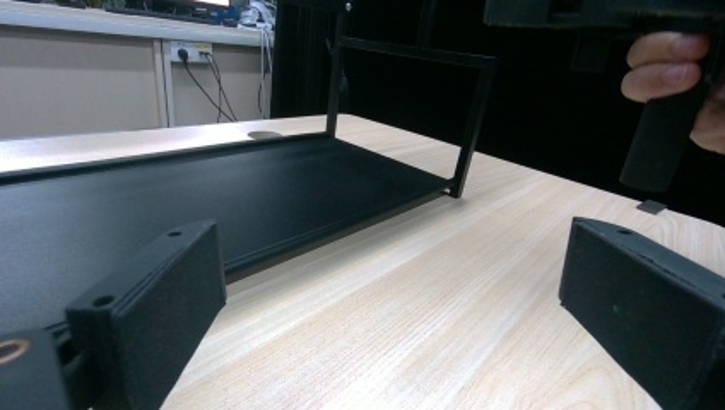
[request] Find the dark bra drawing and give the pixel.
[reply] no dark bra drawing in this image
[request] What depth would a depth sensor at the camera report for the rack at (259, 181)? Report lengths in centimetres. Roughly is fine. Spell it out.
[reply] thirty-five centimetres
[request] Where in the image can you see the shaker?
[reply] not visible
